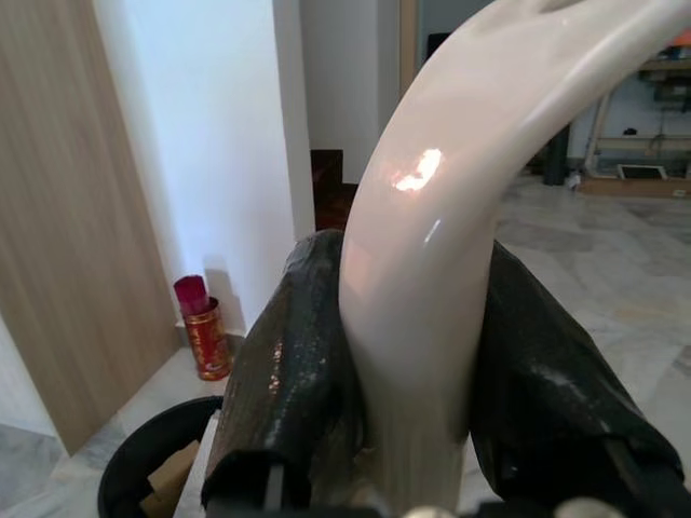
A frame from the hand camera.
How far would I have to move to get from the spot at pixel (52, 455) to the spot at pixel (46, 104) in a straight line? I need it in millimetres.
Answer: 819 millimetres
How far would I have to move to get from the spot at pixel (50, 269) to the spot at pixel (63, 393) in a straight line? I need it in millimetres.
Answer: 291 millimetres
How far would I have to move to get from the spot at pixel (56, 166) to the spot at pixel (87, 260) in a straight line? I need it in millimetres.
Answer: 225 millimetres
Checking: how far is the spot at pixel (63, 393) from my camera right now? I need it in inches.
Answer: 39.0 inches
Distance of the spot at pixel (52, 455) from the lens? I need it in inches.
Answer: 41.0 inches
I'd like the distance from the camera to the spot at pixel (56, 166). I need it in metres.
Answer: 0.940 metres
